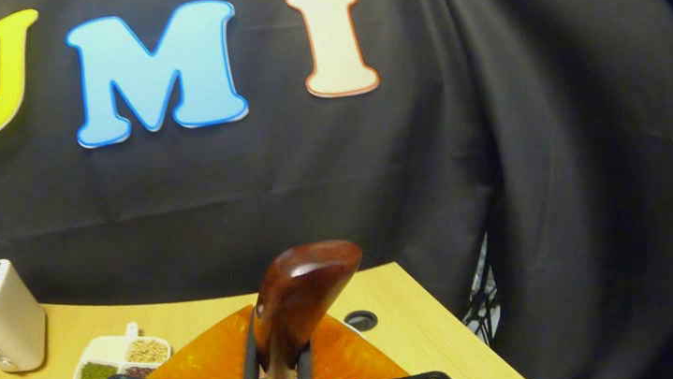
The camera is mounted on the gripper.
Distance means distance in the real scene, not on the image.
d(pixel (120, 293), pixel (76, 363)): 0.25 m.
pixel (87, 74) z distance from camera: 0.38 m.
distance from camera to pixel (120, 293): 0.49 m.
